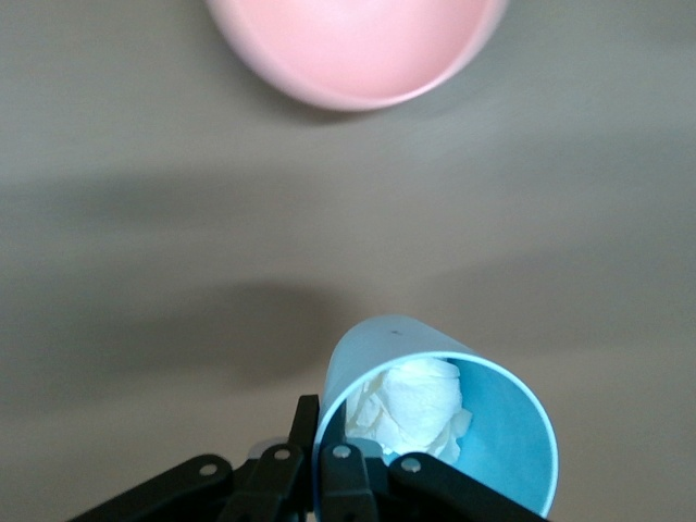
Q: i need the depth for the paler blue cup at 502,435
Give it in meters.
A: 0.172 meters.
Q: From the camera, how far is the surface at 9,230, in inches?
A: 9.6 inches.
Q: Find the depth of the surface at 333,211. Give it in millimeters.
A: 264 millimeters.
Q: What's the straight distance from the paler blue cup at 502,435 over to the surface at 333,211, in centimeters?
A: 15.6 centimeters.
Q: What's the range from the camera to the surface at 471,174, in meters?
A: 0.267 meters.
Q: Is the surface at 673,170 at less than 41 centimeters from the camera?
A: Yes.
